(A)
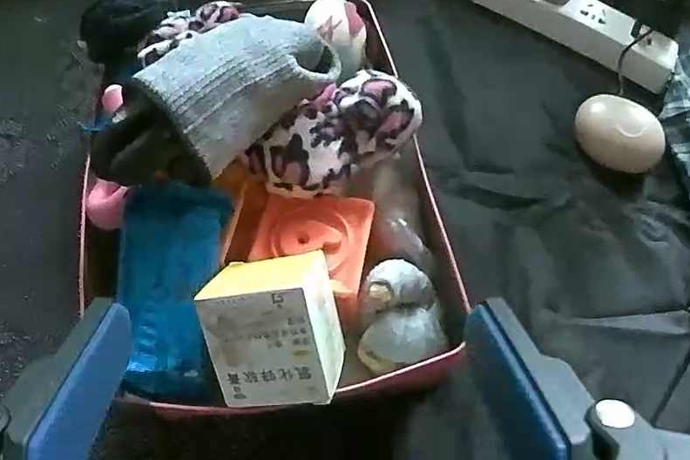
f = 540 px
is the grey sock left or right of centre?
left
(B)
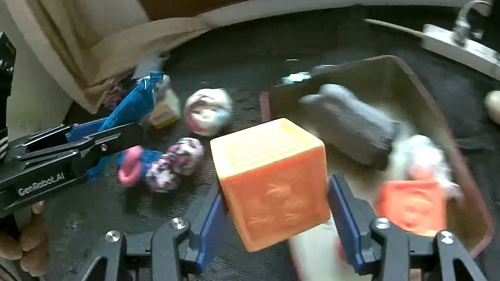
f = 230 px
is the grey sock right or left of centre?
right
